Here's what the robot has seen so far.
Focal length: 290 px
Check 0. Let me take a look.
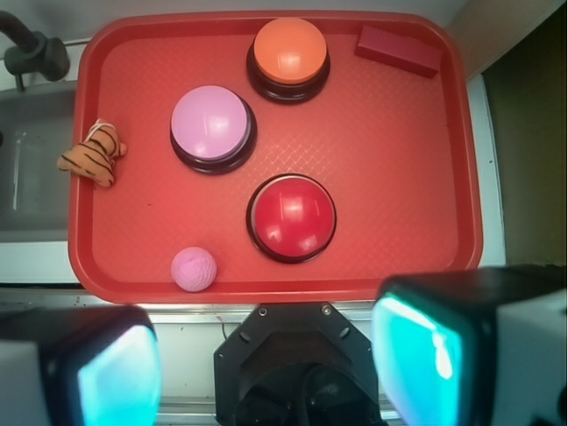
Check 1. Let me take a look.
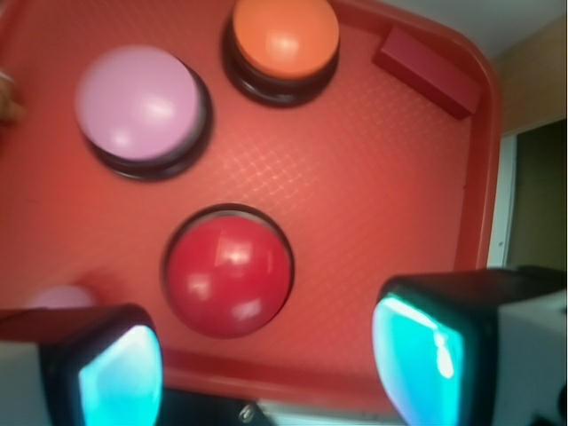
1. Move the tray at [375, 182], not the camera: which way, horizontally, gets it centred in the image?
left
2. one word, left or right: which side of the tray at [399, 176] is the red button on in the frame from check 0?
left
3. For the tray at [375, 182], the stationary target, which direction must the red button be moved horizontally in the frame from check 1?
right
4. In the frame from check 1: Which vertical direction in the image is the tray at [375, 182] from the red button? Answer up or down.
up
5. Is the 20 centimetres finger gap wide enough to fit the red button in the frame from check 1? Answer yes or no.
yes
